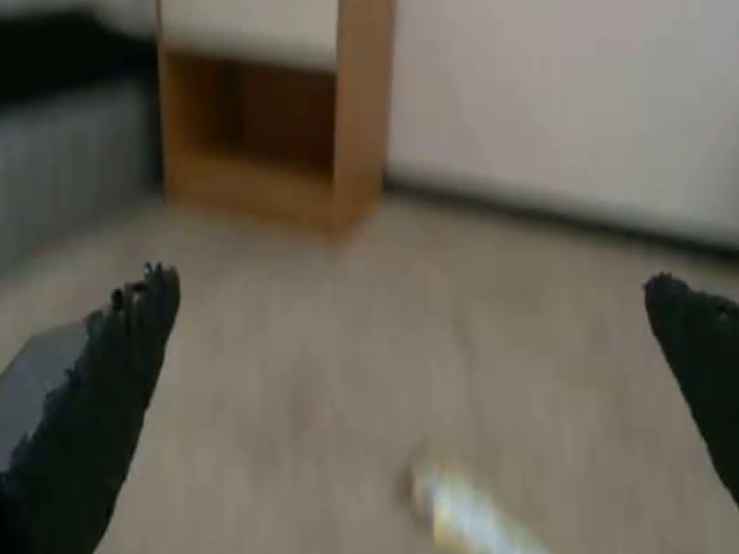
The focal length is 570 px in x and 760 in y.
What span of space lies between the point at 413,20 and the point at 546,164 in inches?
15.14

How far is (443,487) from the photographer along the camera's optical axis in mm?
630

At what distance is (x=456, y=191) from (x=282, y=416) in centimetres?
76.1

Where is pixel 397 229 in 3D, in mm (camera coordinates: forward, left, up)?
(1239, -62, 77)

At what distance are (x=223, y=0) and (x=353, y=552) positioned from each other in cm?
80.1

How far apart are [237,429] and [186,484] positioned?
0.300ft

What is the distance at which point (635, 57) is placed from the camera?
1160mm

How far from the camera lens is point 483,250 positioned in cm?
118.9

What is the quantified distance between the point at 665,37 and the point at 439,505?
91.4 cm

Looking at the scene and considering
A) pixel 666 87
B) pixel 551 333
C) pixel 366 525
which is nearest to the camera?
pixel 366 525

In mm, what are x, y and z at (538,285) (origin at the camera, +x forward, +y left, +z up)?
(1080, -322, -12)

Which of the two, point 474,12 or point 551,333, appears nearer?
point 551,333

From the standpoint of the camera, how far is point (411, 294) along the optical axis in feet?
3.283

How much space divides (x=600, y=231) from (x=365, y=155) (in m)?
0.539

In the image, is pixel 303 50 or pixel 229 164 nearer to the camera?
pixel 303 50

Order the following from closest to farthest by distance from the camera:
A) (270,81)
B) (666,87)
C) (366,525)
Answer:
(366,525) < (666,87) < (270,81)

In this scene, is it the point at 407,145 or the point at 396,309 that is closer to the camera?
the point at 396,309

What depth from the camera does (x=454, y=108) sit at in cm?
129.7

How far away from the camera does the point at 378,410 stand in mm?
739

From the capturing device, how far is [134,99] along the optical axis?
1.153 m

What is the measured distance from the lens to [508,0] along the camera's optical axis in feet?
3.969

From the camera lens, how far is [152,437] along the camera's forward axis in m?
0.662

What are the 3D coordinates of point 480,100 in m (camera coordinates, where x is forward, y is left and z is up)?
(1.277, -0.248, 0.297)
